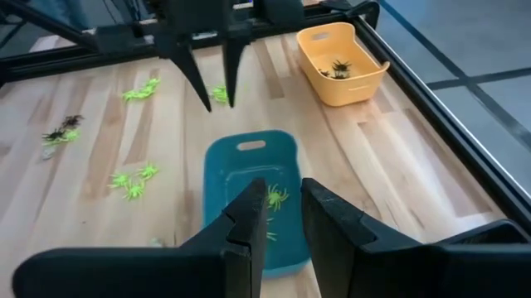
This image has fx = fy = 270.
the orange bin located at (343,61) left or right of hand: Right.
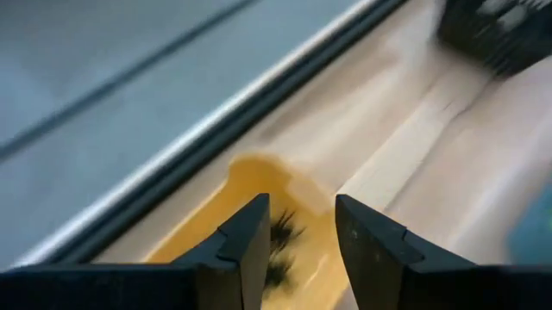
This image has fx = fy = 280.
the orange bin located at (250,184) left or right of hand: Left.
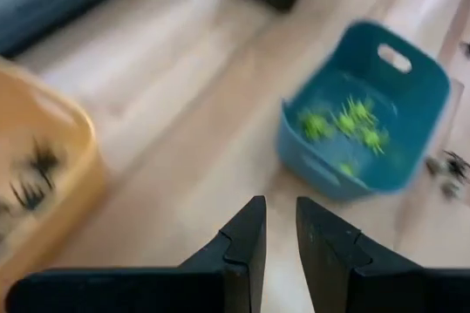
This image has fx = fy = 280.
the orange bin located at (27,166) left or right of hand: Left.
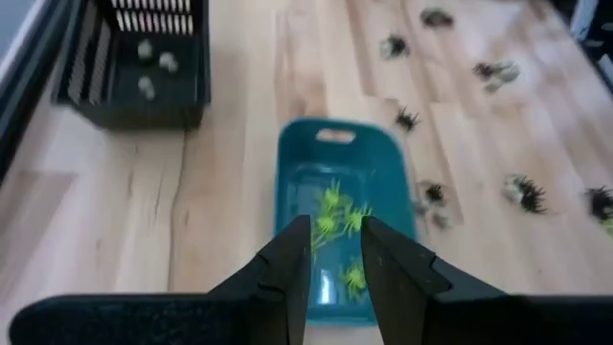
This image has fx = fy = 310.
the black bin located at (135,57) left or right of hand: Left.
